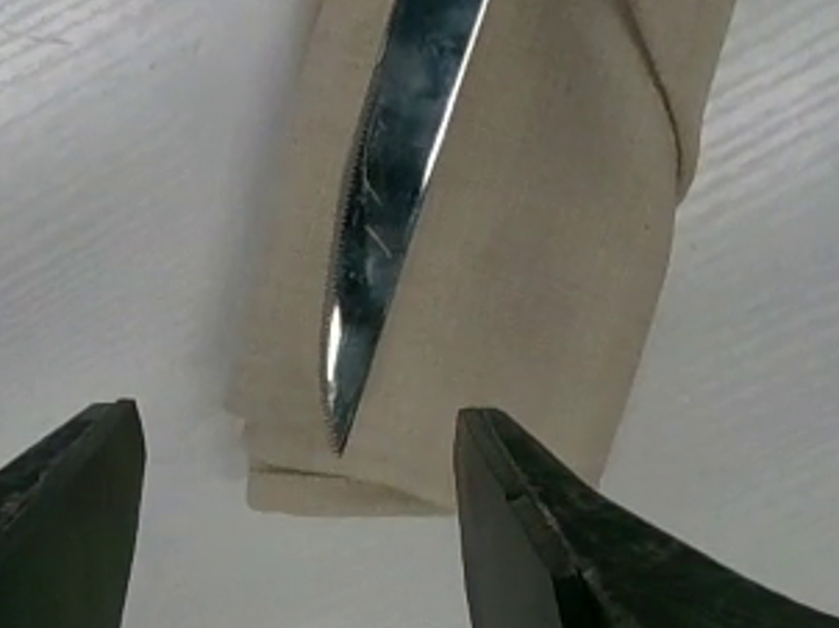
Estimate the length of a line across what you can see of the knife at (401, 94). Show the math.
True span: about 1.8 cm
Opposite edges: (370, 84), (452, 111)
Apparent span = sqrt((452 - 370)^2 + (111 - 84)^2) = 86 px
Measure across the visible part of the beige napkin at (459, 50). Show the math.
True span: about 8.0 cm
Opposite edges: (313, 27), (705, 91)
Apparent span = sqrt((705 - 313)^2 + (91 - 27)^2) = 397 px
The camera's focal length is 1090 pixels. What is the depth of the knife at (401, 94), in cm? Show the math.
Depth = focal length * true span / apparent span = 1090 * 1.8 / 86 = 22.8 cm
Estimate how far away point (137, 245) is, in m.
0.245
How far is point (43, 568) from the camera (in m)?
0.099
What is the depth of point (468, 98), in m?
0.223
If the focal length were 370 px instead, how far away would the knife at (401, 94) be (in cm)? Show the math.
Depth = focal length * true span / apparent span = 370 * 1.8 / 86 = 7.7 cm
